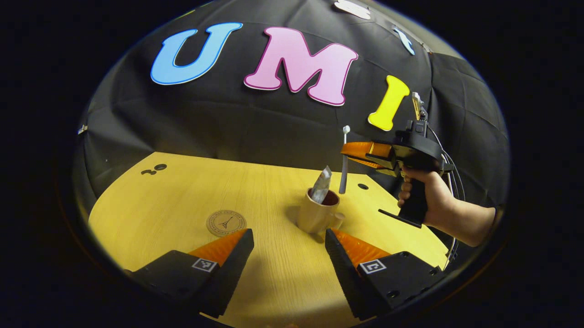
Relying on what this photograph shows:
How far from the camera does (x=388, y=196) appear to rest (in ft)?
1.853

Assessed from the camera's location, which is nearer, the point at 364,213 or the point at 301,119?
the point at 364,213

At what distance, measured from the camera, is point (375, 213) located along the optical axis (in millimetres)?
428

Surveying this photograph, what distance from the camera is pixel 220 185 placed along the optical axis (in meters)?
0.410

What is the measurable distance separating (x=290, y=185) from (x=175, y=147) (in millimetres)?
516

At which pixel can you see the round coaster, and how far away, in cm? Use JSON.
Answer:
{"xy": [226, 222], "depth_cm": 28.6}

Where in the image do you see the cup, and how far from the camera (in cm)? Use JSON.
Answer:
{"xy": [318, 213], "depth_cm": 28.3}

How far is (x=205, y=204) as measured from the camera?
319 mm

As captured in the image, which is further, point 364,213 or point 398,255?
point 364,213

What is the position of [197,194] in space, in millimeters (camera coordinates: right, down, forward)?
(-266, 86, 340)

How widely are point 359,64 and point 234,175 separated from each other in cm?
67.4

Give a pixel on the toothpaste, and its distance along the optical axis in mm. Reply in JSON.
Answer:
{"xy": [321, 184], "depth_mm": 277}

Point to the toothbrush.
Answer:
(345, 160)

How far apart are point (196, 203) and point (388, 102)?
32.26 inches

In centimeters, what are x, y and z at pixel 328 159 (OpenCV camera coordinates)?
(15.6, -4.2, 62.6)

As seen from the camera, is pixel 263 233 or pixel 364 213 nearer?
pixel 263 233

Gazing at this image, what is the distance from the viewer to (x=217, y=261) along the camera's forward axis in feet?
0.246

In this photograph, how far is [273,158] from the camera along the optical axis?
588 mm

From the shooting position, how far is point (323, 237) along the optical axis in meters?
0.306

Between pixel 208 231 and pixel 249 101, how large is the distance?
0.446 m

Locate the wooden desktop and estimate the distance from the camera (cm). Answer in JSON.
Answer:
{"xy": [269, 191], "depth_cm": 44.7}

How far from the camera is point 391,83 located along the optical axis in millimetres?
428
